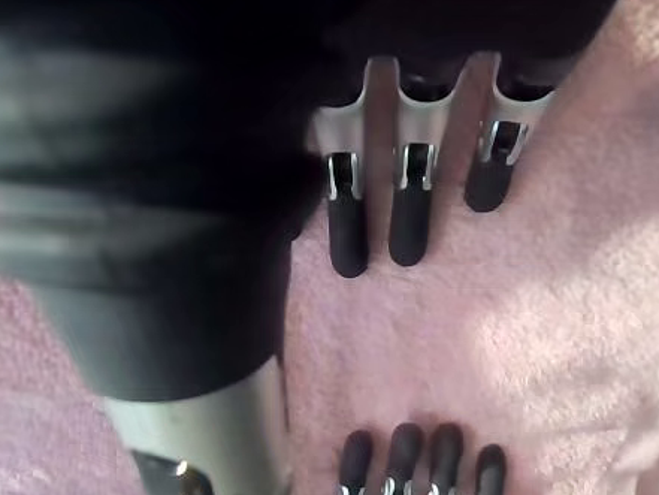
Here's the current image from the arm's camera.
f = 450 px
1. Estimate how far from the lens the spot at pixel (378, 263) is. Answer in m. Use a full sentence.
The camera sees the spot at pixel (378, 263) at a depth of 0.159 meters.
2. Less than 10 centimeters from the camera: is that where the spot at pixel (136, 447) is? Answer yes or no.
Yes
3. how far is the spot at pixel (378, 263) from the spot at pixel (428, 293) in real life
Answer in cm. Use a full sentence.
The spot at pixel (428, 293) and the spot at pixel (378, 263) sit about 2.3 centimeters from each other.
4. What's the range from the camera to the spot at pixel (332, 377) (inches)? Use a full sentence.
From the viewpoint of this photo, the spot at pixel (332, 377) is 7.0 inches away.
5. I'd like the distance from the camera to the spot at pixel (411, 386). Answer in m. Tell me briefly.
The depth of the spot at pixel (411, 386) is 0.180 meters.
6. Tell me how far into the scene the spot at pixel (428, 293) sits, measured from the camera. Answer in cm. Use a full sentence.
Seen from the camera, the spot at pixel (428, 293) lies at a depth of 16.5 centimeters.
